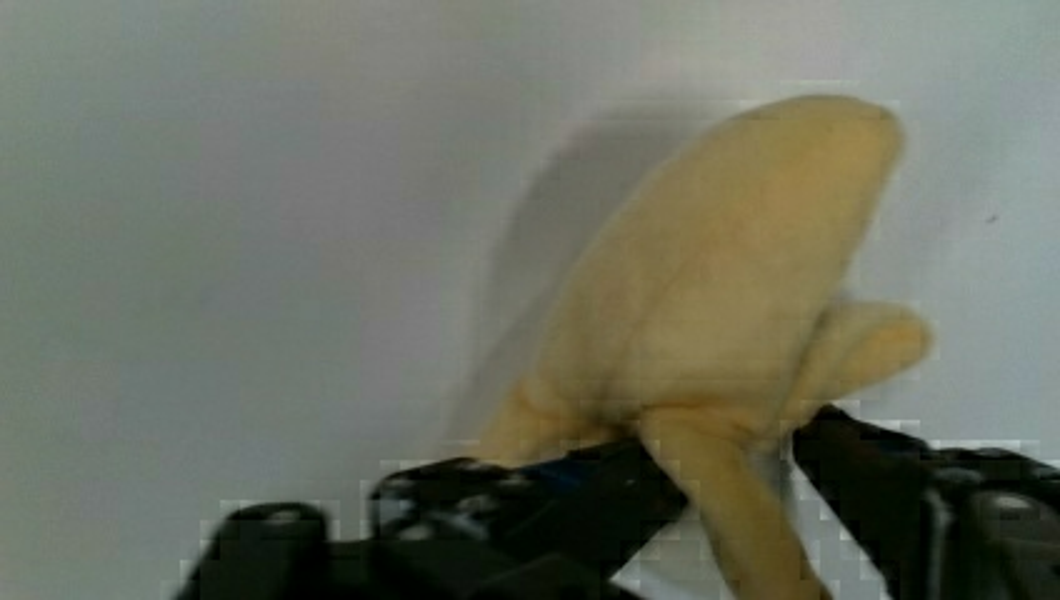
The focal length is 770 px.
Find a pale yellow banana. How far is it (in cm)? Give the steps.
Position in the image: (726, 301)
Opposite edges: (674, 479), (877, 106)
Size in pixels = √((877 - 674)² + (479 - 106)²) = 425 px
Physical size ≈ 7.8 cm
Distance from the camera = focal length · physical size / size in pixels = 770 · 7.8 / 425 = 14.1 cm
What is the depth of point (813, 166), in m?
0.138
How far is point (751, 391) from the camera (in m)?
0.143
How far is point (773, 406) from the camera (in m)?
0.146
